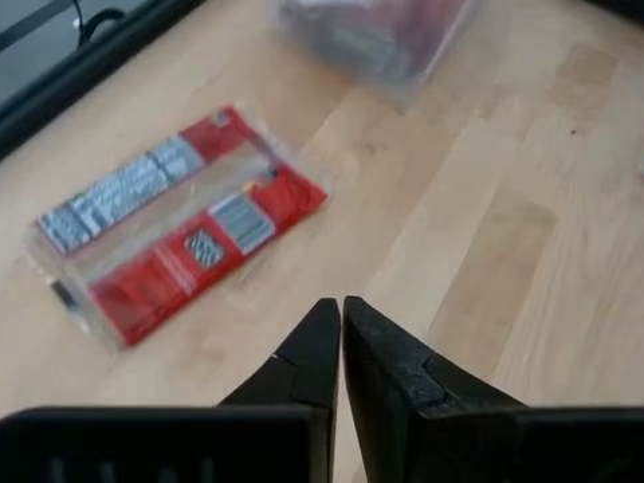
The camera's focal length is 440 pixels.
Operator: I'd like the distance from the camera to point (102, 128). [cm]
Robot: Depth: 30.7 cm.
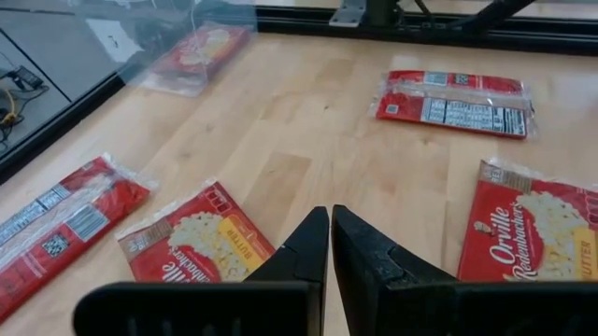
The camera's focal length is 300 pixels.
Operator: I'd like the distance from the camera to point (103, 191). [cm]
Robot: Depth: 31.8 cm.
